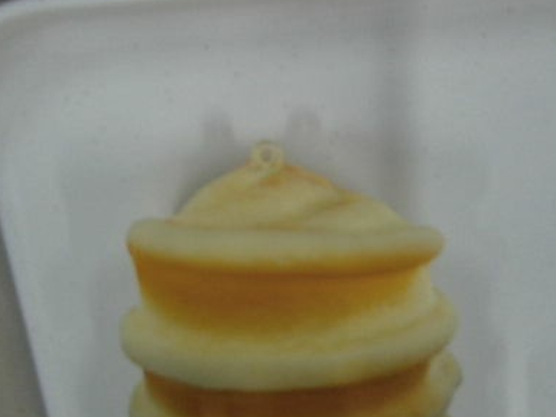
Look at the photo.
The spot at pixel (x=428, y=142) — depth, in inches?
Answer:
Approximately 5.5 in.
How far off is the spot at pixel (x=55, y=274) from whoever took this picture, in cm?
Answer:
The depth is 14.8 cm.
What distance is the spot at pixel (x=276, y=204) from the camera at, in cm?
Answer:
The depth is 12.4 cm.
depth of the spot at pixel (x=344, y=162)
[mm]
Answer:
141 mm.
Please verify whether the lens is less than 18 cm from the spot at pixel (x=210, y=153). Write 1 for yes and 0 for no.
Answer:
1
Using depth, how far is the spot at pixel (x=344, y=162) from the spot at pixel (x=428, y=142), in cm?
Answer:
It's about 1.8 cm.
